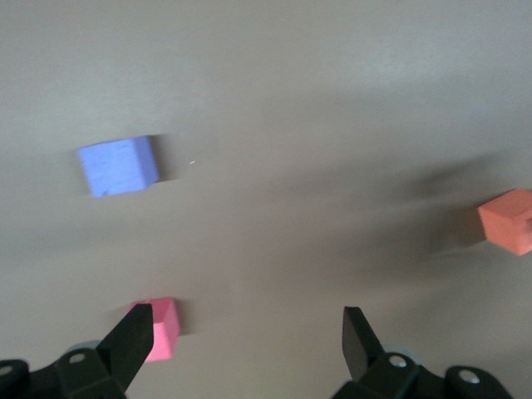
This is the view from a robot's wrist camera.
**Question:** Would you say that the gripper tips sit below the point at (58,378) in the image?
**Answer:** No.

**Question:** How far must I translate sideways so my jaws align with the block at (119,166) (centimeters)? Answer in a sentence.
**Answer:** Lining my fingers up with the block at (119,166) takes a sideways move of 15.9 centimeters left.

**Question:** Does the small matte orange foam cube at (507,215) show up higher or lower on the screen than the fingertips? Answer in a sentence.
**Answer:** In the camera image, the small matte orange foam cube at (507,215) appears higher than the fingertips.

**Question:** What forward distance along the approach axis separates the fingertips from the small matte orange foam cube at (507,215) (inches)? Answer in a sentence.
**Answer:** Along where the gripper points, the separation between its tips and the small matte orange foam cube at (507,215) is 10.5 inches.

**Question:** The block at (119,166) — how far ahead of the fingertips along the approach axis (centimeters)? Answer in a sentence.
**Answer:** Measured along the approach axis, the fingertips are short of the block at (119,166) by 20.6 centimeters.

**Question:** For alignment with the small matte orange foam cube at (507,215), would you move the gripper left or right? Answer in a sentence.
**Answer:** In the photo, the small matte orange foam cube at (507,215) is found to the right of the gripper.

